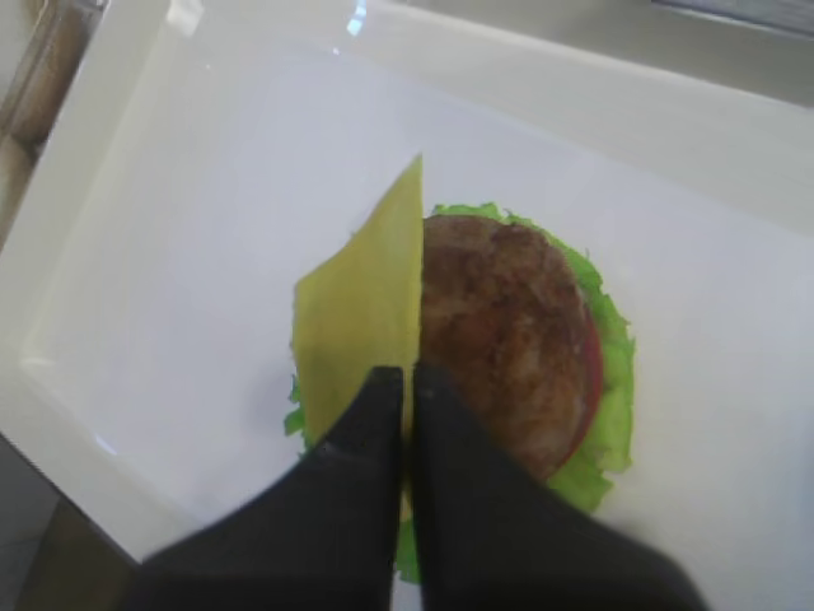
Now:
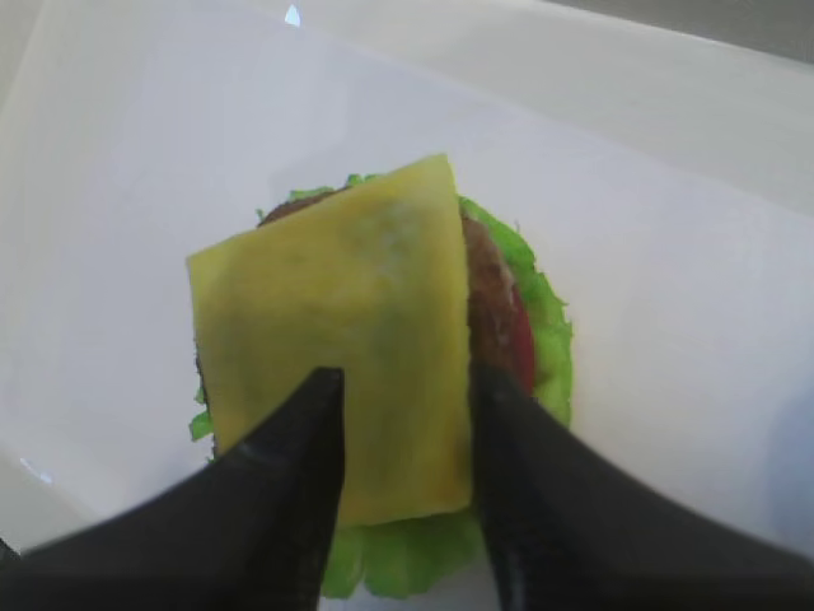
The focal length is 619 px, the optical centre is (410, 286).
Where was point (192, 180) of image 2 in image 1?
[284, 205]
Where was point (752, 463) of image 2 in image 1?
[796, 471]
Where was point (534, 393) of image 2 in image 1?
[600, 401]
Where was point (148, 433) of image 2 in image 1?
[235, 430]
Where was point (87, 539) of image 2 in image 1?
on the gripper
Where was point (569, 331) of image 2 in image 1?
[631, 347]
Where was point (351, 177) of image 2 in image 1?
[437, 207]
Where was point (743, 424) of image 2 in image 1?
[788, 435]
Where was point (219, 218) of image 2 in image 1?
[307, 239]
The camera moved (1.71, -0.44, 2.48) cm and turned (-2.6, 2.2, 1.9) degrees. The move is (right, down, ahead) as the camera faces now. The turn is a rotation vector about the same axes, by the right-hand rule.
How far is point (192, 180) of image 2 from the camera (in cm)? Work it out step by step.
In image 1: (284, 205)
Lens distortion: small
Corrected for the turn = (284, 205) rotated by (2.6, -2.2, -1.9) degrees = (255, 180)
Parallax in x = 255 - 192 = 63 px
Pixels from centre = 255 - 410 = -155 px
Depth = (focal length * move right - pixels from centre * move ahead) / parallax = (619 * 1.71 - (-155) * 2.48) / 63 = (1058.49 - (-384.4)) / 63 = 1442.89 / 63 = 22.9 cm
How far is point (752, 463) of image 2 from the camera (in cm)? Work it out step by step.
In image 1: (796, 471)
Lens distortion: small
Corrected for the turn = (796, 471) rotated by (2.6, -2.2, -1.9) degrees = (765, 425)
Parallax in y = 425 - 463 = -38 px
Pixels from centre = 425 - 286 = 139 px
Depth = (focal length * move down - pixels from centre * move ahead) / parallax = (619 * (-0.44) - 139 * 2.48) / (-38) = (-272.36 - 344.72) / (-38) = -617.08 / (-38) = 16.2 cm
